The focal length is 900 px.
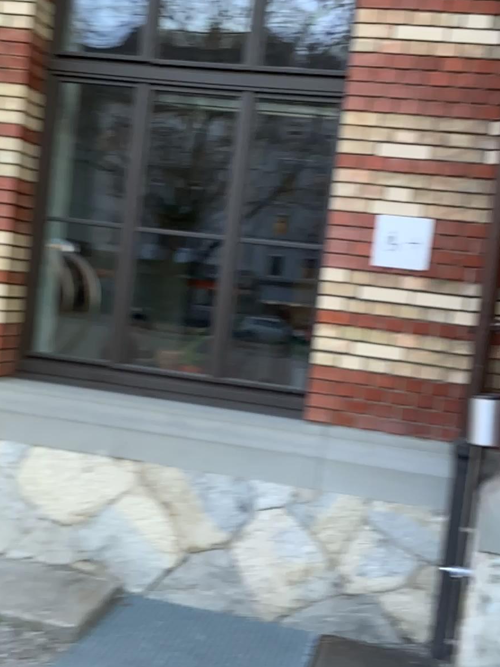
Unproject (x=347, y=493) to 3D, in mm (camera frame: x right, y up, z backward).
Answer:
(475, -781, -4423)

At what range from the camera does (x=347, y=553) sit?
4.43m

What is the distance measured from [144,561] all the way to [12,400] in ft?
3.57

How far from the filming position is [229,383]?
4910 mm

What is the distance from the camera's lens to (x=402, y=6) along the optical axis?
441 centimetres

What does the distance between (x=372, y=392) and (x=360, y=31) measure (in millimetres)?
1775

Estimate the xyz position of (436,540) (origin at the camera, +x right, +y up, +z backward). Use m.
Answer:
(0.89, -0.99, -4.35)

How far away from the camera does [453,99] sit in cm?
435

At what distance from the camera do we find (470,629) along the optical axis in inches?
146

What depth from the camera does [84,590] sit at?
172 inches

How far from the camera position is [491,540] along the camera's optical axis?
12.1 feet

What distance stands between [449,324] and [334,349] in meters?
0.57

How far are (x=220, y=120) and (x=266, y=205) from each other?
52cm

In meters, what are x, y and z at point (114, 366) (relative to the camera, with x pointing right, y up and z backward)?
(-0.74, -0.18, -4.95)

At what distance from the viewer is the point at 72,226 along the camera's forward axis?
4956mm

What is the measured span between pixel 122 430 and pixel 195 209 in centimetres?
125

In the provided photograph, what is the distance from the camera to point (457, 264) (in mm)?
4311
